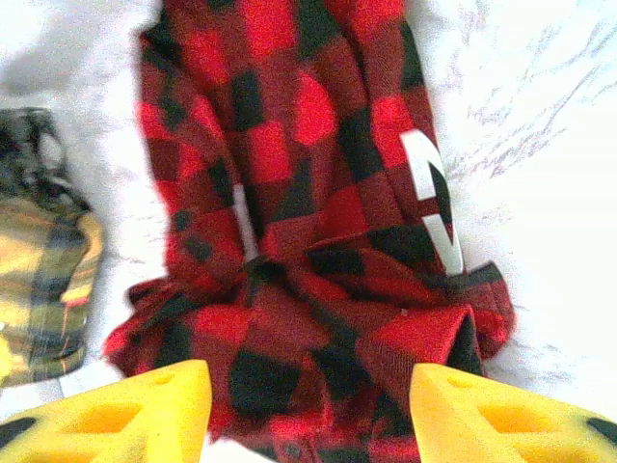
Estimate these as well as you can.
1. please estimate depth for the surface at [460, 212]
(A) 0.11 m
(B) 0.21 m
(B)
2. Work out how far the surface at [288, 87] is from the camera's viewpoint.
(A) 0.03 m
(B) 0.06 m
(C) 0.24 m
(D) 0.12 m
(C)
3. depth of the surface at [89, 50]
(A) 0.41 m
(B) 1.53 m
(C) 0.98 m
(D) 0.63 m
(A)
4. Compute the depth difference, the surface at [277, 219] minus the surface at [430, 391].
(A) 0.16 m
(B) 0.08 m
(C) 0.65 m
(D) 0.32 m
(A)
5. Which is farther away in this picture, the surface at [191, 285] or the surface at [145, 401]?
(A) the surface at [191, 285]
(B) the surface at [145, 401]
(A)
